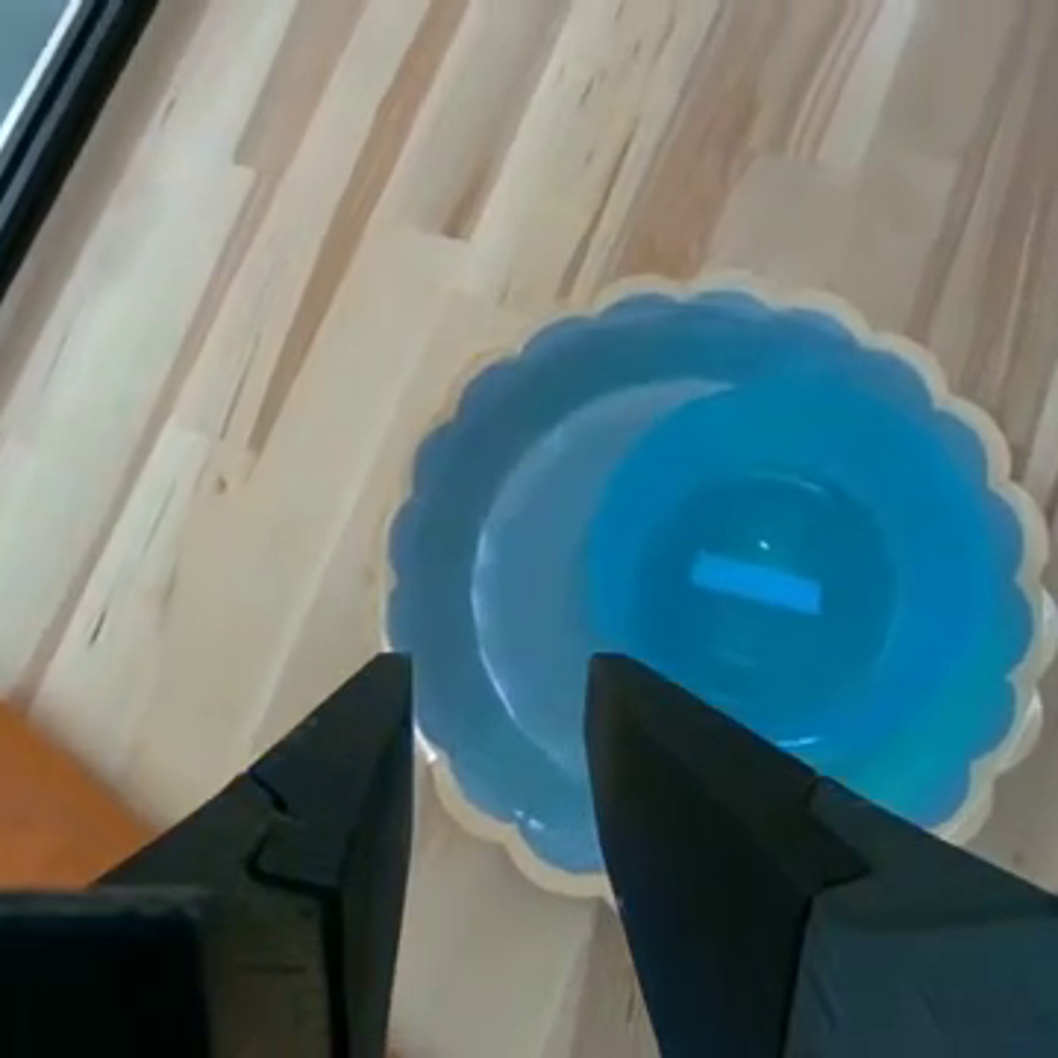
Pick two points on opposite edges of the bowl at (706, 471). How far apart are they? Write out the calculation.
True span ≈ 22.9 cm
Edge pixels: (387, 625), (1041, 524)
Span in pixels = √((1041 - 387)² + (625 - 524)²) = 662 px
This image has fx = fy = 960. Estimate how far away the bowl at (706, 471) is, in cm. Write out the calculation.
Distance from the camera = focal length × true span / span in pixels = 960 × 22.9 / 662 = 33.2 cm
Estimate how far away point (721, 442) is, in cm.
34.8
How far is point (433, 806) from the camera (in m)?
0.337
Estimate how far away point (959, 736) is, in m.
0.309
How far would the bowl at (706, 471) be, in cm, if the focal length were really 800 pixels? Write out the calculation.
Distance from the camera = focal length × true span / span in pixels = 800 × 22.9 / 662 = 27.7 cm
